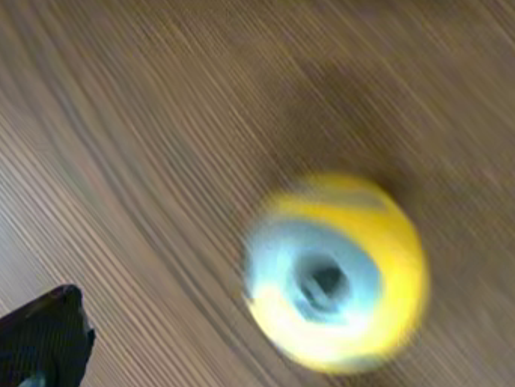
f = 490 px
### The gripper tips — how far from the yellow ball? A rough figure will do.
approx. 4cm

